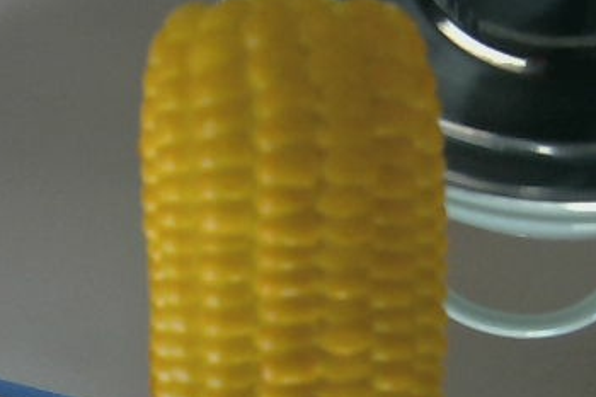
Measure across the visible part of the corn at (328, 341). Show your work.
Physical span ≈ 4.5 cm
Edges: (152, 345), (443, 339)
Apparent span = √((443 - 152)² + (345 - 339)²) = 291 px
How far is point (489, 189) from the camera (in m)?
0.222
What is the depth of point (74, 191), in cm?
40.9
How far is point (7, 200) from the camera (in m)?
0.424
